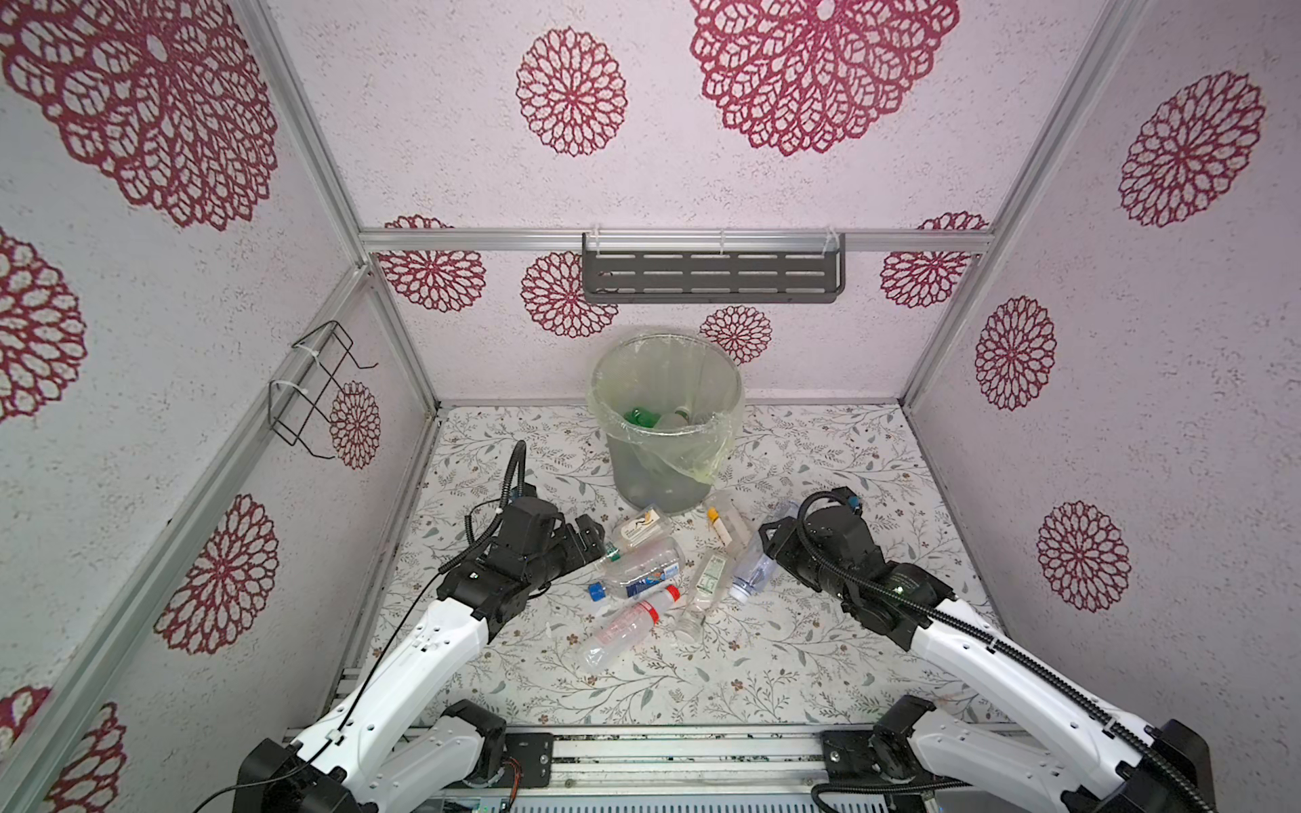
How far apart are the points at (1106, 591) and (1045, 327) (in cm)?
43.5
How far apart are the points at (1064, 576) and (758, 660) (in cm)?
51.8
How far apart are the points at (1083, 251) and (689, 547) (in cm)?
80.3
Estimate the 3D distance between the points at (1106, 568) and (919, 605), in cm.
45.6
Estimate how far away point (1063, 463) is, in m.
0.83
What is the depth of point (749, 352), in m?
1.19
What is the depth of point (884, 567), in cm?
60.0
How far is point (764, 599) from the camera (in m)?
0.92
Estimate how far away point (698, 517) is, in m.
1.03
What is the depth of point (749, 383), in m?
1.26
